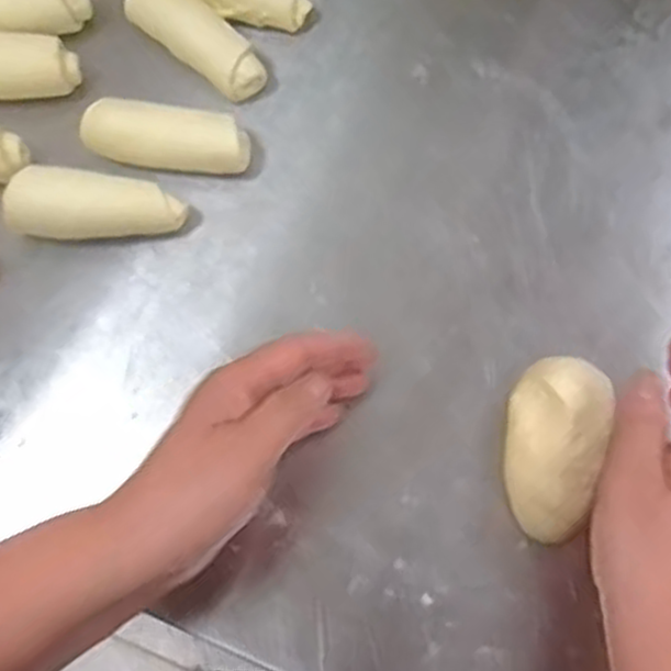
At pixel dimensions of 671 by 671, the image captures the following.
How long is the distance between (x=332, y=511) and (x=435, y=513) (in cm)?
5.2

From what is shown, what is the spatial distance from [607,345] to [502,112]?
156 millimetres

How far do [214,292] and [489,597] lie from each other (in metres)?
0.216

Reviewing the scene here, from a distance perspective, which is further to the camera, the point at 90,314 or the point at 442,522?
the point at 90,314

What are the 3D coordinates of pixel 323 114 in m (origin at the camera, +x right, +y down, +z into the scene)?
(-0.007, -0.136, 0.521)

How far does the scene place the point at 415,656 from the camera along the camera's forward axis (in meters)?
0.408

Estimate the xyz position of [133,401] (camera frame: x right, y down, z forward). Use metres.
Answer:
(-0.106, 0.034, 0.460)

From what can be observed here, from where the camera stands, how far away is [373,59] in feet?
1.749

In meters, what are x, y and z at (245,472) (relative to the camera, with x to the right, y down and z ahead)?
(-0.036, 0.055, 0.352)

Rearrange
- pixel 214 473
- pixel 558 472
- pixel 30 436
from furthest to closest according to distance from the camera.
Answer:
pixel 30 436 > pixel 558 472 > pixel 214 473

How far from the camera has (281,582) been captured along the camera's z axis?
426 millimetres

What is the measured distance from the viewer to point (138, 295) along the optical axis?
18.86 inches

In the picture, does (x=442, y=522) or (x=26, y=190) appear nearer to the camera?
(x=442, y=522)

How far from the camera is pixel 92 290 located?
18.97 inches

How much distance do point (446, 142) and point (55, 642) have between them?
0.333 m

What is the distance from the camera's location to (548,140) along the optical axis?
1.644 ft

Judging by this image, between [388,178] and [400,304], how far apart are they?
81 mm

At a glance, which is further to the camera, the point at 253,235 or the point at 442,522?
the point at 253,235

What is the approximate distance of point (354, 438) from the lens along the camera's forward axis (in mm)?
448

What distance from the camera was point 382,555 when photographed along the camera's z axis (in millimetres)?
426

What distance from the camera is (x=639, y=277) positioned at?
1.546ft

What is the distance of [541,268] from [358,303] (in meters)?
0.105

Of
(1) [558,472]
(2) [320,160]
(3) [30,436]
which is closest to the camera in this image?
(1) [558,472]
